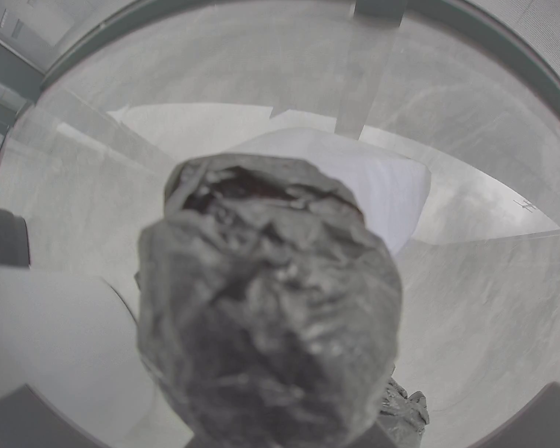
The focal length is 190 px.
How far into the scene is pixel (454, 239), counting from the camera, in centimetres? 11.6cm
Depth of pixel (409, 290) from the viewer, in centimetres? 11.7cm
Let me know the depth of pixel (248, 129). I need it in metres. 0.154m
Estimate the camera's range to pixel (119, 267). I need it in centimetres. 15.9cm
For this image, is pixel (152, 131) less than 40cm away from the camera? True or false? True
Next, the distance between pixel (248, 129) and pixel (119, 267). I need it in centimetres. 18.5cm
